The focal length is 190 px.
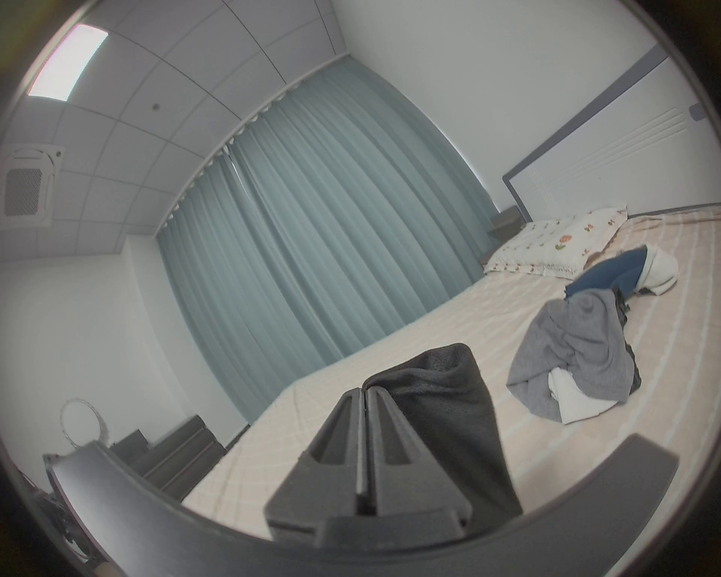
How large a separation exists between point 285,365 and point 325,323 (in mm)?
603

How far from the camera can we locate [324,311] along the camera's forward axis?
5.129 feet

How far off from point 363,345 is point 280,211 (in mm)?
1324

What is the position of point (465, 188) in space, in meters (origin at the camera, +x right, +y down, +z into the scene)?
(0.834, -0.790, 1.320)

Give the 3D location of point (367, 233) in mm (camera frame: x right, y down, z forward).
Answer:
(59, -418, 1440)

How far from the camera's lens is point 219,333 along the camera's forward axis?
5.915 ft

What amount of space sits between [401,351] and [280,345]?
1244mm

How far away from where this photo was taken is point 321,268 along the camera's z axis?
152.9 centimetres

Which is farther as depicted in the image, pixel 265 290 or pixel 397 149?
pixel 265 290

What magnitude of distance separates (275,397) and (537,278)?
2275 mm

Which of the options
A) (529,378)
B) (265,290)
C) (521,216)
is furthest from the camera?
(265,290)

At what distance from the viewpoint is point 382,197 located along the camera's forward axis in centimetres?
139.4

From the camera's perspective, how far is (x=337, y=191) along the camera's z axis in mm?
1443

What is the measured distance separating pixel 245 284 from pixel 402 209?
152.8 cm

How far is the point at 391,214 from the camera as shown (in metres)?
1.395

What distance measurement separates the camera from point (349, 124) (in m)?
1.367

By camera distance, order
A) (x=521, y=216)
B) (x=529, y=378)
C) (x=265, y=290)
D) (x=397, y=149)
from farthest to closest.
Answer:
(x=265, y=290) → (x=397, y=149) → (x=521, y=216) → (x=529, y=378)

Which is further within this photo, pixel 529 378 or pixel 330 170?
pixel 330 170

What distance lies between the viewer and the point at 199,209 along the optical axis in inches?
67.35

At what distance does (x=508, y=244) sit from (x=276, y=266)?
1690 mm

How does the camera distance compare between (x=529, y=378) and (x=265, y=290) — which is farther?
(x=265, y=290)

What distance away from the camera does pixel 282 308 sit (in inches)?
63.94

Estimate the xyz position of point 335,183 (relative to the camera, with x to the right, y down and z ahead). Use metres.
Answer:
(-0.193, -0.839, 1.439)
